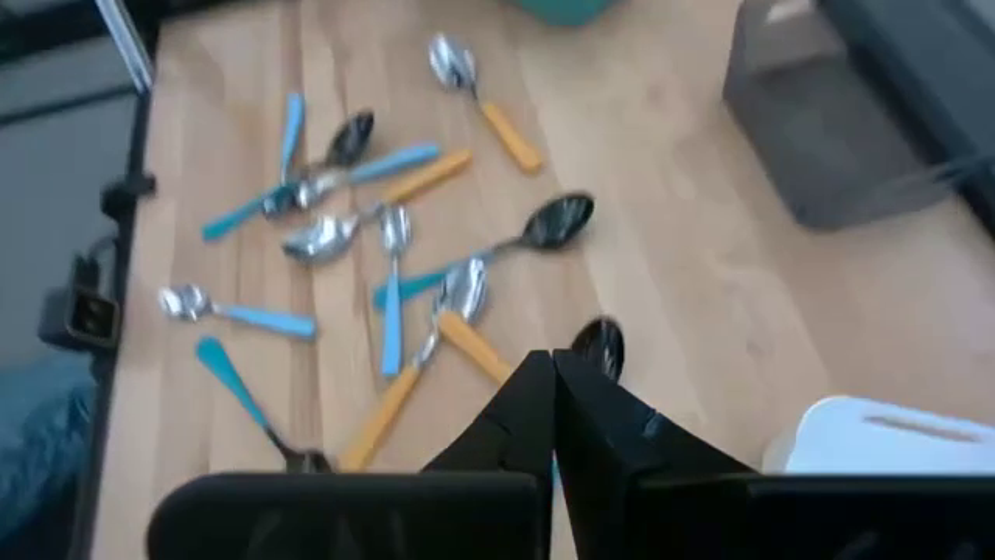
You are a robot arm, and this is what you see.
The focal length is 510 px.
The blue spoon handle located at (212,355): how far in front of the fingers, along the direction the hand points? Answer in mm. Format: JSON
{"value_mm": 279}
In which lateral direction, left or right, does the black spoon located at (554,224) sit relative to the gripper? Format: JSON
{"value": "right"}
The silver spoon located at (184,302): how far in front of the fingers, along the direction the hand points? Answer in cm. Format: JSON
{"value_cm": 31}
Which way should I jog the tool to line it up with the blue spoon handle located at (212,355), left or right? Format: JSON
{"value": "left"}
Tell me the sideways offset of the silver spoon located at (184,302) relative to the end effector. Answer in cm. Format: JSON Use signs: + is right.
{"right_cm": -29}
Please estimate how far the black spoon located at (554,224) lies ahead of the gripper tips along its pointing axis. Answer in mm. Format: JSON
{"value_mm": 307}
